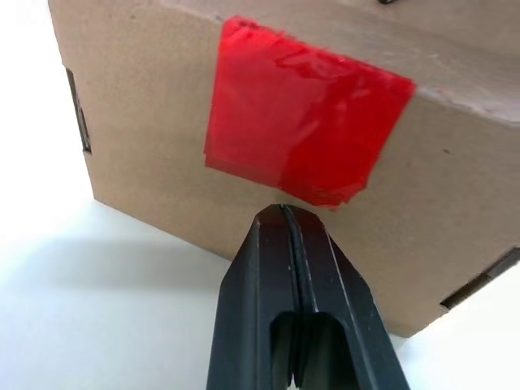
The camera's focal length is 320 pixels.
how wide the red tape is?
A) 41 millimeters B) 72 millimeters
A)
